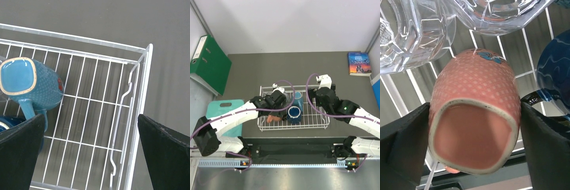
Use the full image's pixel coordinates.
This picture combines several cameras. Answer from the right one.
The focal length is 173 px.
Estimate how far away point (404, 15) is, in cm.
9.6
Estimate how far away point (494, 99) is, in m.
0.103
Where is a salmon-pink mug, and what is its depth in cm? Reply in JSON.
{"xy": [472, 93], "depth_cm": 10.1}
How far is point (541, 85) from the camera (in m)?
0.183
